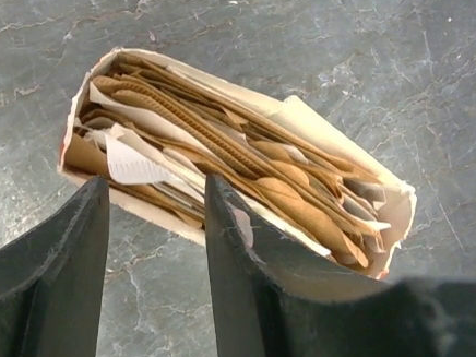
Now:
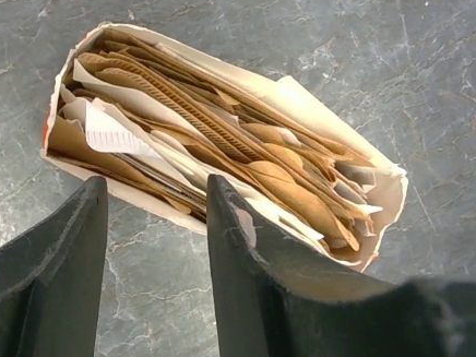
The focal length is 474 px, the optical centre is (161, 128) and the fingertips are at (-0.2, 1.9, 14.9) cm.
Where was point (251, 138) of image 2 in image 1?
[258, 155]
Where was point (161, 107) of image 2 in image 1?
[170, 126]
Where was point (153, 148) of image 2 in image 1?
[163, 164]
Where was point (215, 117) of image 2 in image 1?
[223, 135]
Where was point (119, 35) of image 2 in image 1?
[132, 58]
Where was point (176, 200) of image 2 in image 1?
[187, 214]
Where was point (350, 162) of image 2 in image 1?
[359, 179]
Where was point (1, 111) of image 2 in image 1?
[29, 129]
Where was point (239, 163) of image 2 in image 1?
[247, 179]
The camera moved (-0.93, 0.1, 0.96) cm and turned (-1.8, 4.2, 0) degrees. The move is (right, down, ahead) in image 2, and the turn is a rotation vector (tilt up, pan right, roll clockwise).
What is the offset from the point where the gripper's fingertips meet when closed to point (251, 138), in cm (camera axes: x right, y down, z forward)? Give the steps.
Same point in image 1: (258, 155)
Lens distortion: small
With the camera's turn undone = (258, 155) rotated by (1.8, -4.2, 0) degrees = (222, 140)
Shift in x = 222 - 251 = -29 px
Pixels from centre = 222 - 161 = 61 px
Depth = (focal length * move right - pixels from centre * move ahead) / shift = (474 * (-0.93) - 61 * 0.96) / (-29) = (-440.82 - 58.56) / (-29) = -499.38 / (-29) = 17.2 cm
Right of the camera = (x - centre x) * depth / focal length = (251 - 161) * 17.2 / 474 = 3.3 cm
Down from the camera = (y - centre y) * depth / focal length = (138 - 128) * 17.2 / 474 = 0.4 cm
Offset = (right, down, depth) - fingertips = (3.3, 0.4, 17.2) - (-0.2, 1.9, 14.9) = (3.5, -1.5, 2.3) cm
Between the fingers? no
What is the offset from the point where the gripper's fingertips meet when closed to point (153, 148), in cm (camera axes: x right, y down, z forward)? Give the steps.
Same point in image 1: (163, 164)
Lens distortion: small
With the camera's turn undone = (163, 164) rotated by (1.8, -4.2, 0) degrees = (128, 149)
Shift in x = 128 - 153 = -25 px
Pixels from centre = 128 - 161 = -33 px
Depth = (focal length * move right - pixels from centre * move ahead) / shift = (474 * (-0.93) - (-33) * 0.96) / (-25) = (-440.82 - (-31.68)) / (-25) = -409.14 / (-25) = 16.4 cm
Right of the camera = (x - centre x) * depth / focal length = (153 - 161) * 16.4 / 474 = -0.3 cm
Down from the camera = (y - centre y) * depth / focal length = (148 - 128) * 16.4 / 474 = 0.7 cm
Offset = (right, down, depth) - fingertips = (-0.3, 0.7, 16.4) - (-0.2, 1.9, 14.9) = (-0.1, -1.2, 1.5) cm
Between the fingers? no
